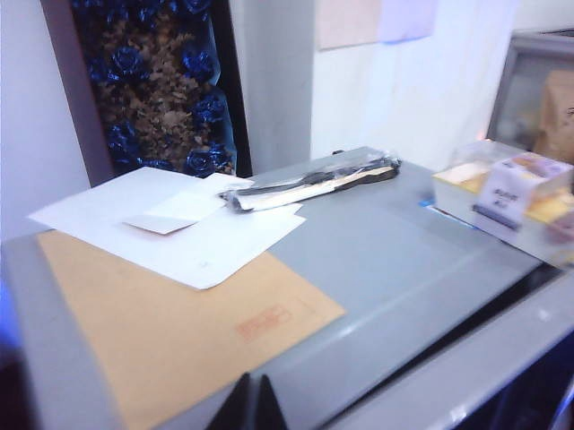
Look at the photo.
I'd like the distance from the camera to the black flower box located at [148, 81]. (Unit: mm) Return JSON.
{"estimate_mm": 567}

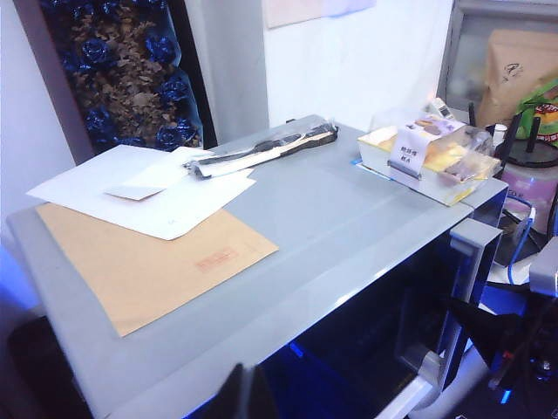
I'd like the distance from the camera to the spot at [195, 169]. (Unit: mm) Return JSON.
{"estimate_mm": 476}

